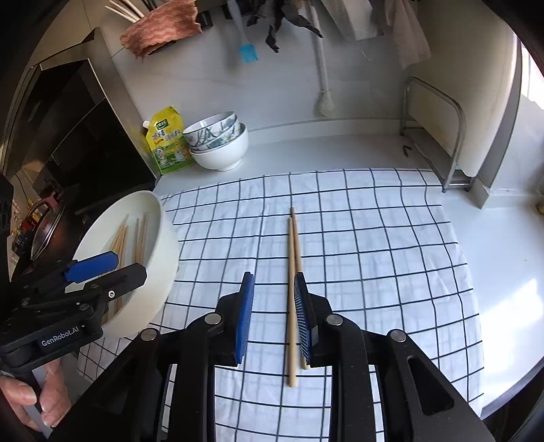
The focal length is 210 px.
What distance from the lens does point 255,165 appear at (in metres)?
0.442

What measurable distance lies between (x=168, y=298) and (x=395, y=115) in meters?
0.612

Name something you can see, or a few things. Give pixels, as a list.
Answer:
- pot [43, 224]

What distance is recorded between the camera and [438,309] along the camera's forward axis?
18.7 centimetres

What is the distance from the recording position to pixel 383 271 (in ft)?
0.789

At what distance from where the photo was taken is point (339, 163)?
0.391 metres

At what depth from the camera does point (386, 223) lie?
0.280 meters

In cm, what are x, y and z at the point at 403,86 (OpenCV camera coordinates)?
(29.7, -33.4, 32.1)

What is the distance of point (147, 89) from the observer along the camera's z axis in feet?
1.195

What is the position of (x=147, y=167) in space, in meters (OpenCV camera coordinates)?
(-0.344, -0.175, 0.475)

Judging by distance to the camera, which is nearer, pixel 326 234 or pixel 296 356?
pixel 296 356

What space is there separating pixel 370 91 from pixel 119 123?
1.961 ft

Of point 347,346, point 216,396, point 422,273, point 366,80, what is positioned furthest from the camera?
point 366,80

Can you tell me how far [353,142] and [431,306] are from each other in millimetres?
380

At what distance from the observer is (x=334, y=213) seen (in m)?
0.314

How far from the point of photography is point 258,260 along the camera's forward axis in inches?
11.61

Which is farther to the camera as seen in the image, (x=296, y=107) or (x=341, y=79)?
(x=296, y=107)

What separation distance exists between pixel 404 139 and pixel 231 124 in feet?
1.326
